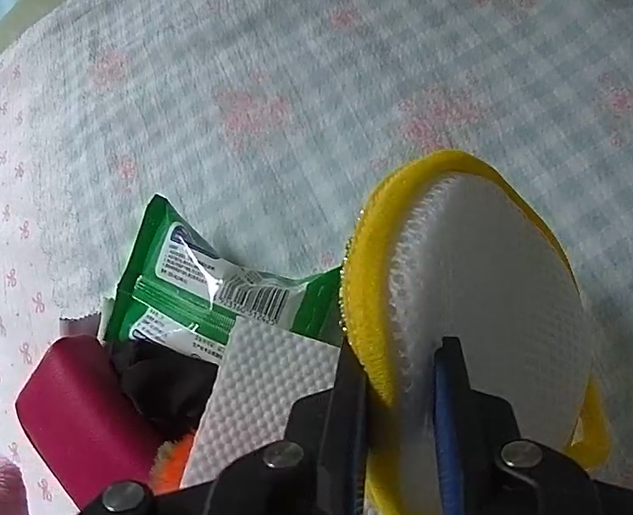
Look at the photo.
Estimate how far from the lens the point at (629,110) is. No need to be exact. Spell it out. two hundred one millimetres
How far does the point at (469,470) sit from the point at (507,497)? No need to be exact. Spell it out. seven millimetres
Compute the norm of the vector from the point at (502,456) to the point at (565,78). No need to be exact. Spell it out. two hundred nine millimetres
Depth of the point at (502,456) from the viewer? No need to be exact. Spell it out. seventy-two millimetres
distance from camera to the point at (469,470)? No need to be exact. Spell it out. seventy-one millimetres
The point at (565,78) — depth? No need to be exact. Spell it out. two hundred twenty millimetres
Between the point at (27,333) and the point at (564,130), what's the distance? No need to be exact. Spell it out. three hundred fifty-seven millimetres
